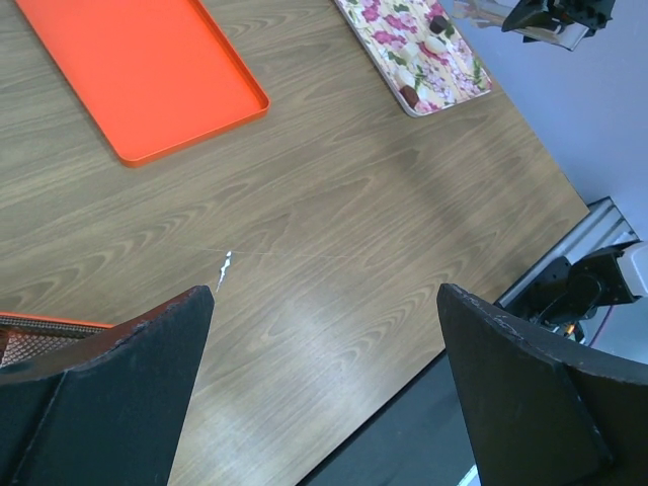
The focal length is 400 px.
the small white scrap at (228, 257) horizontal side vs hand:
Left.
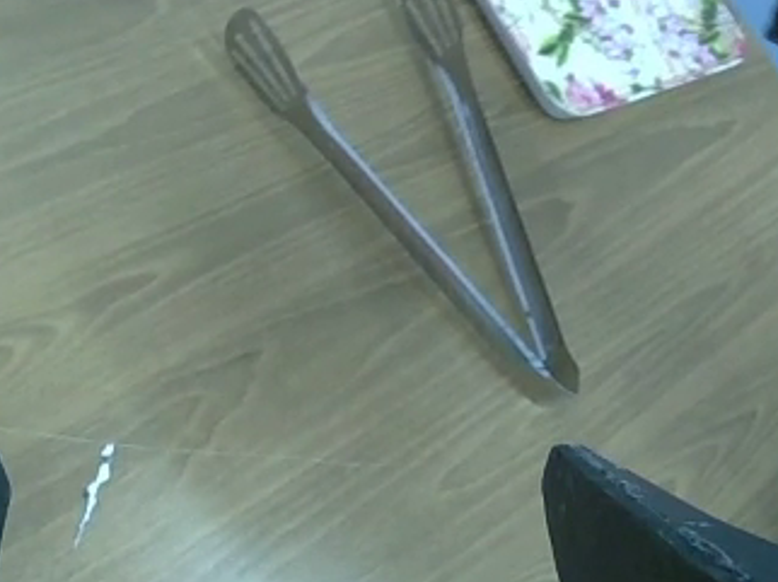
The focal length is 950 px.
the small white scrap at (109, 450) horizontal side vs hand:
Left.
